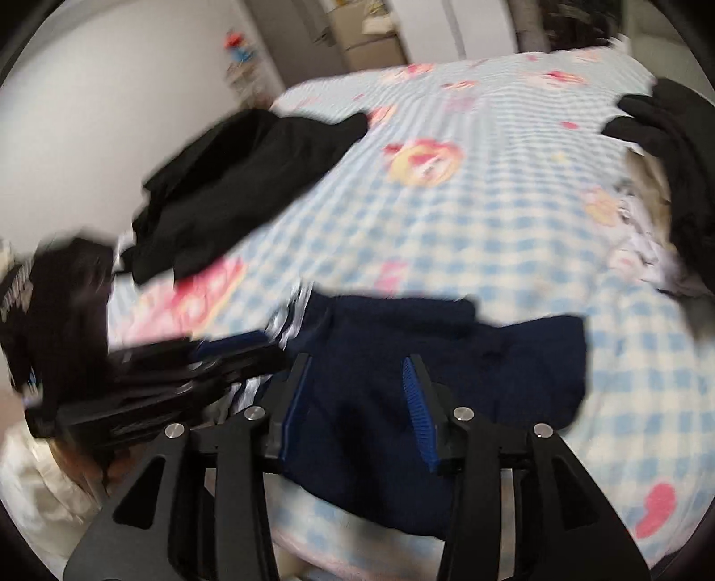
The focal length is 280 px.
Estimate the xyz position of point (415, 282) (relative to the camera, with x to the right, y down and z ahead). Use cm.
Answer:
(4.6, -1.2, 21.1)

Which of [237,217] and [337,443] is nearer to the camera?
[337,443]

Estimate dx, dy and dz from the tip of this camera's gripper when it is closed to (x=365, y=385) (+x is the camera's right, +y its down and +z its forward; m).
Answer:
(0.004, 0.016, 0.028)

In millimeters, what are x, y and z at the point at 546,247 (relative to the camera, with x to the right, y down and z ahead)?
(154, -40, 183)

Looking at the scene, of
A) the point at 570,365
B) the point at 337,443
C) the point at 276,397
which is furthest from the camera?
the point at 337,443

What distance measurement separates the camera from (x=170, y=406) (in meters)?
0.099

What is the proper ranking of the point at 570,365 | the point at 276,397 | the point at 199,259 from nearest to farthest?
the point at 276,397 < the point at 570,365 < the point at 199,259

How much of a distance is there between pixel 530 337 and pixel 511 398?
0.037 meters

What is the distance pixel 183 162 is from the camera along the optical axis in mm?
408

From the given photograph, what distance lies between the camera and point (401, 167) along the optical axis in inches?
12.79

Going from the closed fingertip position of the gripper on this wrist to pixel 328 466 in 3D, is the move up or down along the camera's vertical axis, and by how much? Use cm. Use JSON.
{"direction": "down", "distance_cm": 5.9}

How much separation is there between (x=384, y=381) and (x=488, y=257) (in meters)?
0.128

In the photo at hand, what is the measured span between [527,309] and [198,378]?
0.671 feet

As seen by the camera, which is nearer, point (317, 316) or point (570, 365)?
point (570, 365)

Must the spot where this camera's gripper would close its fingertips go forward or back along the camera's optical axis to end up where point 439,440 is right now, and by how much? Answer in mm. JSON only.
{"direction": "back", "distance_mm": 61}

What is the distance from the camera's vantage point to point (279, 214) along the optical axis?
14.14 inches

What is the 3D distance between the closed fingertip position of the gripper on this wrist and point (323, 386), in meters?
0.047

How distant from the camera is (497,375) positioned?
0.427 ft

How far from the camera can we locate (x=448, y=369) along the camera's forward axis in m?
0.143

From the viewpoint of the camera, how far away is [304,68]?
6.565ft

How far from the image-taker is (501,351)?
0.136 metres

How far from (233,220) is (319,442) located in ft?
0.957

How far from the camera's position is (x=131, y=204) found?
4.387 ft

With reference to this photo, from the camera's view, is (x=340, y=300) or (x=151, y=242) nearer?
(x=340, y=300)

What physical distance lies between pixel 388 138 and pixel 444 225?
0.804ft

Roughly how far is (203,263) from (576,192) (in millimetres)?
451

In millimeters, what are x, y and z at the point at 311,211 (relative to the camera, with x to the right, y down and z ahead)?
(-53, -101, 311)
